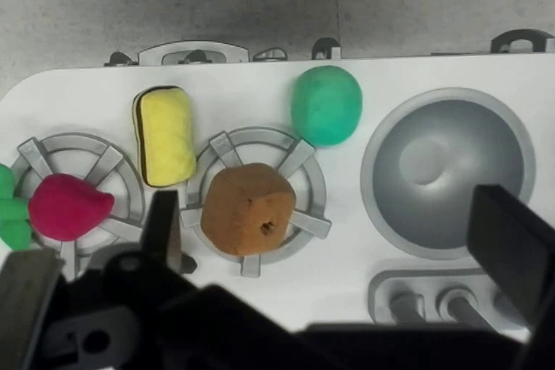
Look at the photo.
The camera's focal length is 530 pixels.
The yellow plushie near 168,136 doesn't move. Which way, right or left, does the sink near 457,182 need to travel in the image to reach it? left
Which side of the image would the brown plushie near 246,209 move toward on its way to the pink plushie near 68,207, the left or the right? left
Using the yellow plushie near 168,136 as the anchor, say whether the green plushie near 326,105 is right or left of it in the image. right
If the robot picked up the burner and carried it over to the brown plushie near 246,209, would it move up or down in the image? down
